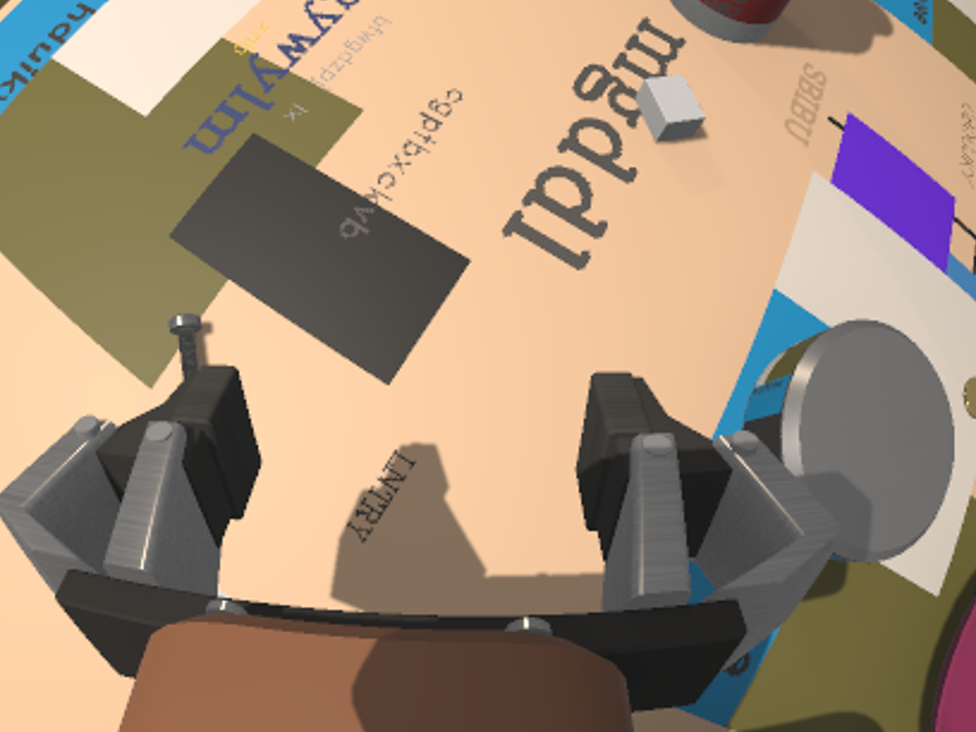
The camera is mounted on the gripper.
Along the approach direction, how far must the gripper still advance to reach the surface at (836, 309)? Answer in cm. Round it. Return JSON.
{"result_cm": 10}
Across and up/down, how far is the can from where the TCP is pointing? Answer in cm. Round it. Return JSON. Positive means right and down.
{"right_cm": 14, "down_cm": 4}
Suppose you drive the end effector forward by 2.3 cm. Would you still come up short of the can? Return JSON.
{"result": true}
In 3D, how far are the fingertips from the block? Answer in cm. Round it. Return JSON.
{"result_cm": 17}
